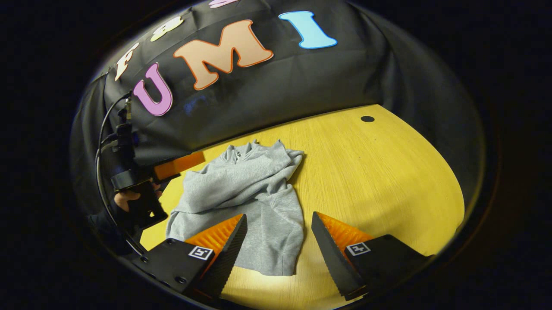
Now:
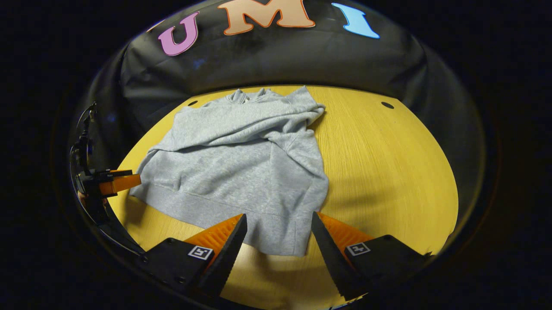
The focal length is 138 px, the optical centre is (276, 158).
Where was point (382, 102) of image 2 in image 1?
[361, 118]
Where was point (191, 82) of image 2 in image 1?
[186, 142]
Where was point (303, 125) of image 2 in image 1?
[283, 183]
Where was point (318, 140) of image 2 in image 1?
[299, 190]
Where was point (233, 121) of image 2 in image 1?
[229, 186]
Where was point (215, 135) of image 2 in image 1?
[220, 200]
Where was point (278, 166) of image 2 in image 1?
[267, 222]
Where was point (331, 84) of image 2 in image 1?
[309, 115]
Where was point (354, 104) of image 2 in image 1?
[333, 134]
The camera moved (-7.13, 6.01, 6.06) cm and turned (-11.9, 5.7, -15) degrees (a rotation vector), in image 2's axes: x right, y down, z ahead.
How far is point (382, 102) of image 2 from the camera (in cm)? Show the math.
In image 1: (361, 118)
Lens distortion: too large to triangulate
Estimated depth ≈ 36.4 cm
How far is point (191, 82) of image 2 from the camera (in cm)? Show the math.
In image 1: (186, 142)
Lens distortion: too large to triangulate
Estimated depth ≈ 50.6 cm
